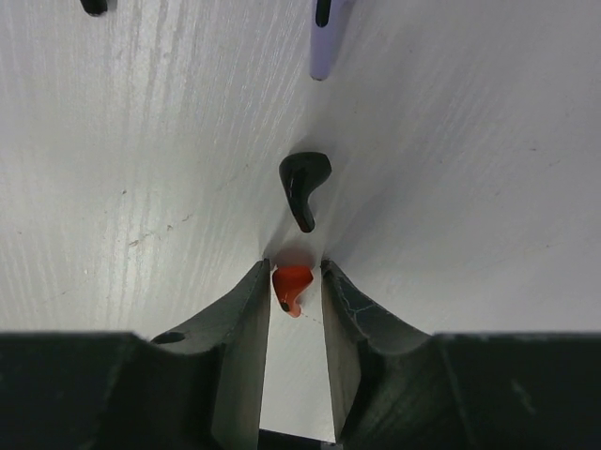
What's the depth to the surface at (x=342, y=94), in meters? roughly 0.106 meters
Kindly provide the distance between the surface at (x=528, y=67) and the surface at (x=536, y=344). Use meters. roughly 0.094 meters
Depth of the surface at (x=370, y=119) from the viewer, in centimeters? roughly 11.1 centimeters
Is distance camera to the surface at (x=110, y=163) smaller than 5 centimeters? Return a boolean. false
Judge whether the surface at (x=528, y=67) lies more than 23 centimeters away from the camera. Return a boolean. false
